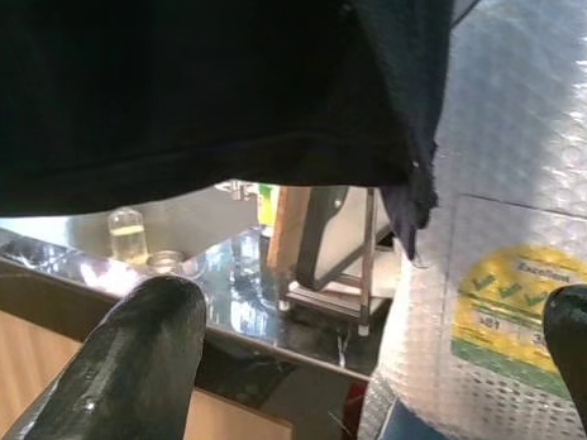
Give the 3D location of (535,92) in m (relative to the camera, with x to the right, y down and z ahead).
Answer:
(0.102, -0.054, 0.212)

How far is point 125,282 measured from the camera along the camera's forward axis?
711mm

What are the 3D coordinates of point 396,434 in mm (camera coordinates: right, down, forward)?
(80, 168, 385)

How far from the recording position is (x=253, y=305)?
2.079ft

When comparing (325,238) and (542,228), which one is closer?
(542,228)

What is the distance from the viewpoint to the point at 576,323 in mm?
86

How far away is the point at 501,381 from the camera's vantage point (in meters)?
0.28

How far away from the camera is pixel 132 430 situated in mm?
64

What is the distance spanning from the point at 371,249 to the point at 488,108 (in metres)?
0.33

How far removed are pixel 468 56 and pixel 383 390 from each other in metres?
0.28

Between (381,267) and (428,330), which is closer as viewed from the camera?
(428,330)

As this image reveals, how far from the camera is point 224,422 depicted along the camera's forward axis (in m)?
0.61

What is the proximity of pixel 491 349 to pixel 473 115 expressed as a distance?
13.0 centimetres

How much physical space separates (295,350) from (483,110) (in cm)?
37.3

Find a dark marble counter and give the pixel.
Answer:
[240,315]

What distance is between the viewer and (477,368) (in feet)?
0.93

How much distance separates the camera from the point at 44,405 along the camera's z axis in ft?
0.20

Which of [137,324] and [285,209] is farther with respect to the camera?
[285,209]
